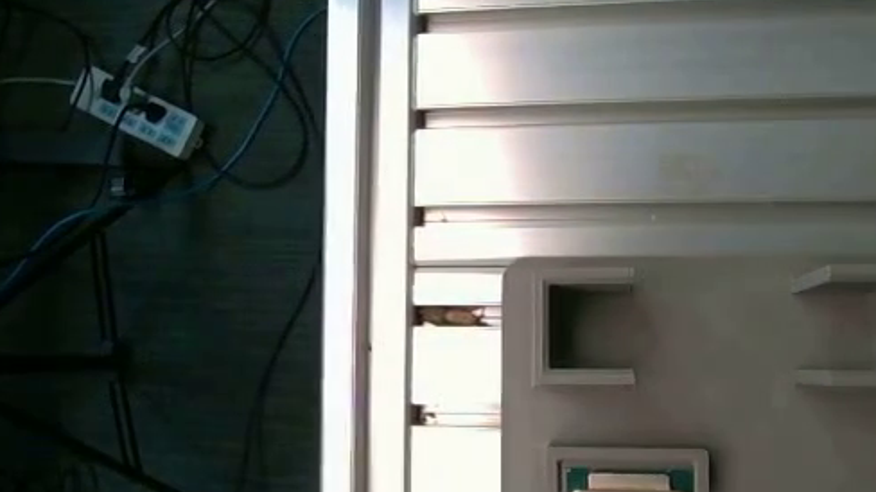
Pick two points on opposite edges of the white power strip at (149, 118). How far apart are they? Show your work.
Physical span ≈ 23.1 cm
Edge pixels: (78, 84), (199, 143)
Span in the image = sqrt((199 - 78)^2 + (143 - 84)^2) = 135 px
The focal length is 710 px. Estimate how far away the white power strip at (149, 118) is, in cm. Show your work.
Distance from the camera = focal length * physical span / span in the image = 710 * 23.1 / 135 = 121.5 cm
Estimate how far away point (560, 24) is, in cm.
27.9
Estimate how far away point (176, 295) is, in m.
1.17
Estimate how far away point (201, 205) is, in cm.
116.5
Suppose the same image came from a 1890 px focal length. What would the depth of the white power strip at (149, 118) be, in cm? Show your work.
Distance from the camera = focal length * physical span / span in the image = 1890 * 23.1 / 135 = 323.4 cm
